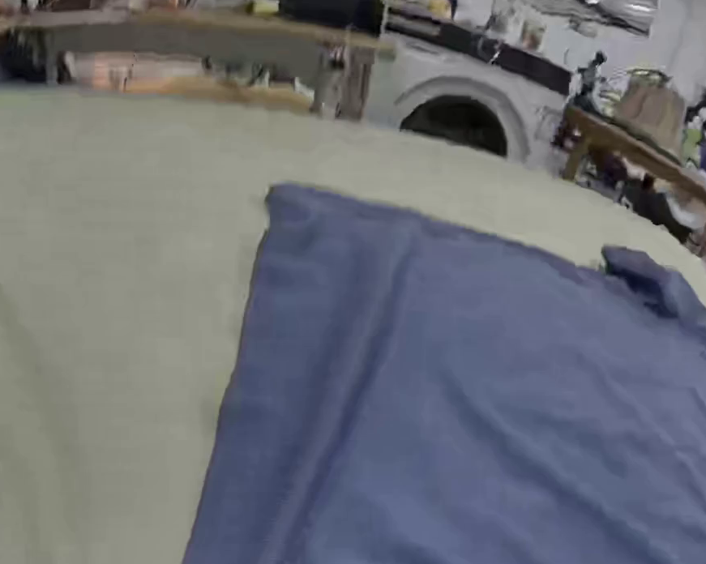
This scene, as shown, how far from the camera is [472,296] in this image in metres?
0.31

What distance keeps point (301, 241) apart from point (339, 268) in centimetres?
3.0

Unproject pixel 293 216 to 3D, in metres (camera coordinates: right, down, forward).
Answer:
(-0.038, -0.044, 0.306)

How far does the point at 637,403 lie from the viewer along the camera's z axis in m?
0.30

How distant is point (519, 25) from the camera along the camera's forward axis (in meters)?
1.15

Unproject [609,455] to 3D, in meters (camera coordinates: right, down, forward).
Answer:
(0.169, 0.097, 0.257)

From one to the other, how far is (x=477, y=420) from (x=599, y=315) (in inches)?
7.83

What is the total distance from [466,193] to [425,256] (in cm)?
13.9

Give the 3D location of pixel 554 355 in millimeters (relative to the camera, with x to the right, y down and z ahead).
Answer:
(141, 43, 303)

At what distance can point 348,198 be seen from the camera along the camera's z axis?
0.34m

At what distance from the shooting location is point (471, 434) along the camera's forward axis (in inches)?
9.13

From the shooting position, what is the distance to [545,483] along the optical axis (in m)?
0.22

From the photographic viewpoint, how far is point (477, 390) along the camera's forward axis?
0.25 meters

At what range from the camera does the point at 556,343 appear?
0.31 m

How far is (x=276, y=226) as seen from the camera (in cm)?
29.4
